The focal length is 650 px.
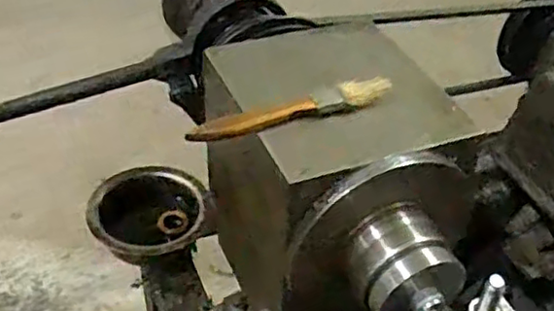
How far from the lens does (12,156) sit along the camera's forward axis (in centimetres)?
176.3

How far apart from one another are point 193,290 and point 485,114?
1.287ft

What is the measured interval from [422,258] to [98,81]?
36.8cm

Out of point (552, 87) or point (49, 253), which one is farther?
point (49, 253)

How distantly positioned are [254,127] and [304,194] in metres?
0.060

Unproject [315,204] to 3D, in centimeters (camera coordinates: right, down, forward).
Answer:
(2.5, 3.2, 42.6)

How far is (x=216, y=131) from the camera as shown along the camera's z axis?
1.442 ft

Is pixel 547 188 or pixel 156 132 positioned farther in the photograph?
pixel 156 132

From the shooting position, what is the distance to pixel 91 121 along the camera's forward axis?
1.768 metres

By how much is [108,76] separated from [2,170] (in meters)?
1.268

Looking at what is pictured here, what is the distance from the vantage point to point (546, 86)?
0.602m

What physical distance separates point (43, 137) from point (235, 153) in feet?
4.337

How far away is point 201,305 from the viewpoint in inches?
28.01

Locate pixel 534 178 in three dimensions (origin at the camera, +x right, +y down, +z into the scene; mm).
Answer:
(254, 23, 638)

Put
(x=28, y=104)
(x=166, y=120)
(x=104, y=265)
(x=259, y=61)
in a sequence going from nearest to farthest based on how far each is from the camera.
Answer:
(x=259, y=61) → (x=28, y=104) → (x=104, y=265) → (x=166, y=120)

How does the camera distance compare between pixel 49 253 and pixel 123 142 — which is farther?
pixel 123 142

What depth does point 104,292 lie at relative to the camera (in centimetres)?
156.3

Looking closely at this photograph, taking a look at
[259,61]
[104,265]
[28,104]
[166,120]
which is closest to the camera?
[259,61]

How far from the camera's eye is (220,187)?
2.055 ft

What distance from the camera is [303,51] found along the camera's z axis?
0.555 metres

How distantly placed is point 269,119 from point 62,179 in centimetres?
149.3

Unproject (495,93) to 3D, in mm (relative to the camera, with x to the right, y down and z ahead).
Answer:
(257, -73, 765)

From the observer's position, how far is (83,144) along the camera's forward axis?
179.6 cm
